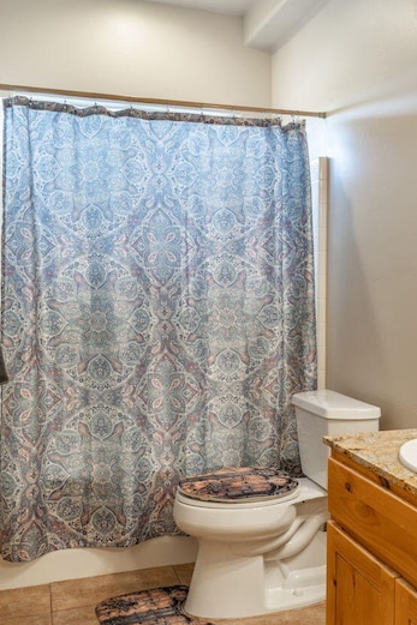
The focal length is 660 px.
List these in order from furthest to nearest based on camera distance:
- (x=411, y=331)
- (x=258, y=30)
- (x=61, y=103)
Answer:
(x=258, y=30), (x=61, y=103), (x=411, y=331)

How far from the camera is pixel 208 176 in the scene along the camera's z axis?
287 centimetres

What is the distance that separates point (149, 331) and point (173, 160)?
74 cm

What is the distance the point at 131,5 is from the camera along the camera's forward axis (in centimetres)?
338

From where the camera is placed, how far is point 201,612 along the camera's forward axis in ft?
8.15

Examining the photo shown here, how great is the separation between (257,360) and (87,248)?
88cm

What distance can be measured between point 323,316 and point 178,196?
866mm

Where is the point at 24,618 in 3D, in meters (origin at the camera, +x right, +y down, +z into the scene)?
(-0.67, 1.13, 2.55)

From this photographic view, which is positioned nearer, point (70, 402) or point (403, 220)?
point (403, 220)

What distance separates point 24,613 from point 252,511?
0.96 metres

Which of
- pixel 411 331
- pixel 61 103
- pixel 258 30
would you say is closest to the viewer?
pixel 411 331

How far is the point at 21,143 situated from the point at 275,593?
6.62 feet

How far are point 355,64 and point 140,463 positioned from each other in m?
1.91

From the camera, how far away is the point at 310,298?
2.97 metres

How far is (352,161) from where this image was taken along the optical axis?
2715 millimetres

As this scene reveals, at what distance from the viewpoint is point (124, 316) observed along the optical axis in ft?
9.14

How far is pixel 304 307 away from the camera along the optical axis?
2977 millimetres

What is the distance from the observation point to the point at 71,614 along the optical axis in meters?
2.56

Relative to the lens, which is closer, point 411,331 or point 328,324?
point 411,331

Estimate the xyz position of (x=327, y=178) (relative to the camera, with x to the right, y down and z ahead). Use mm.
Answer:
(547, -619, 2943)

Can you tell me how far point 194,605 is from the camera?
2506 millimetres

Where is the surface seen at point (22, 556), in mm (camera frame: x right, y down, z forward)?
(-737, 973, 2755)
